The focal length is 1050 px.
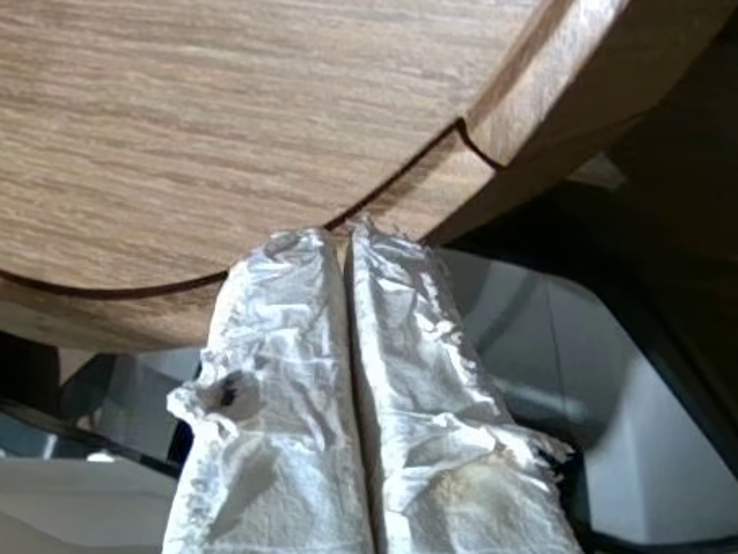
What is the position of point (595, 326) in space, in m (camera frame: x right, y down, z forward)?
(0.128, 0.030, 0.622)

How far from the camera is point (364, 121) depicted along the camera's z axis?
25.5 centimetres

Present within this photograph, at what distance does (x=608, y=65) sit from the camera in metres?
0.247

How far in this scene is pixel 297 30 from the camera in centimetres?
25.5

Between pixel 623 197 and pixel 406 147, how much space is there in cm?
61.3

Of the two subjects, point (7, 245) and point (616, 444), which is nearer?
point (7, 245)

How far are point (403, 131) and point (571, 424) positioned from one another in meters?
0.429

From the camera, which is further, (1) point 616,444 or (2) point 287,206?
(1) point 616,444

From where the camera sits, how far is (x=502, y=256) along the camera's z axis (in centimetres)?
65.4

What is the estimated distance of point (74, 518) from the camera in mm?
370

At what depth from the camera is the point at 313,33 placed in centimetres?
25.4

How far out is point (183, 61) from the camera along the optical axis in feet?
0.884

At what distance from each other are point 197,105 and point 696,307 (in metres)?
0.634

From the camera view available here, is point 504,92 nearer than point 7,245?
Yes

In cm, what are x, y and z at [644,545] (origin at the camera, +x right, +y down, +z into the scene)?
(15.8, 15.7, 62.2)

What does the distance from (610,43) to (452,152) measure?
4.2 cm

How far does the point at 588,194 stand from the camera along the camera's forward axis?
85.3 cm

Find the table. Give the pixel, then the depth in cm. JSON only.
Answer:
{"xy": [212, 44], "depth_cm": 26.4}
